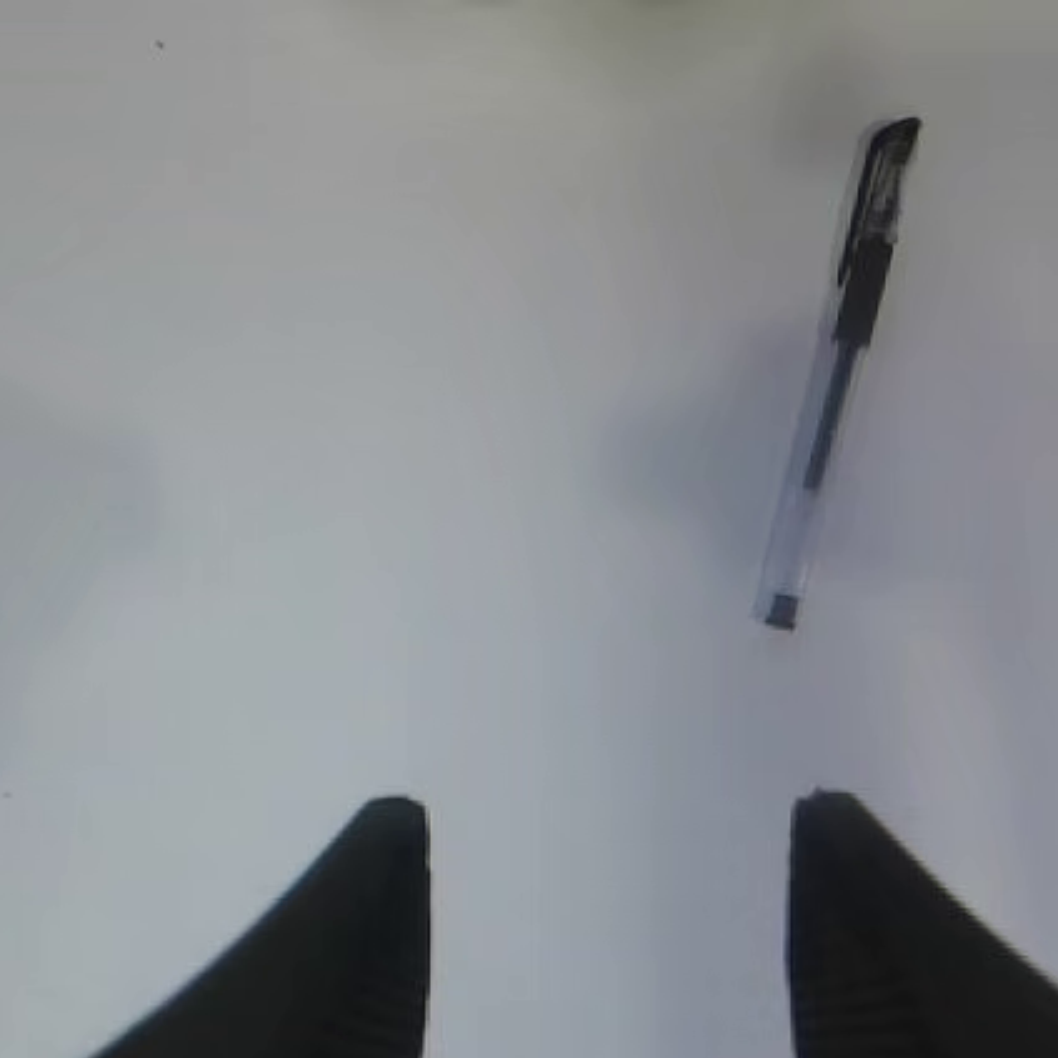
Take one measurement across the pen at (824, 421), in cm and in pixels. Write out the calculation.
Actual span ≈ 14.9 cm
Endpoints: (775, 627), (897, 121)
Apparent span = √((897 - 775)² + (627 - 121)²) = 520 px
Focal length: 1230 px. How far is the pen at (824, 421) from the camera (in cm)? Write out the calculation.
Depth = focal length · actual span / apparent span = 1230 · 14.9 / 520 = 35.2 cm
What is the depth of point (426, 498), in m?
0.330
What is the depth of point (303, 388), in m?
0.330
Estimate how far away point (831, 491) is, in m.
0.343
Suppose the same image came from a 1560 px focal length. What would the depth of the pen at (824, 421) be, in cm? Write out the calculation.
Depth = focal length · actual span / apparent span = 1560 · 14.9 / 520 = 44.7 cm
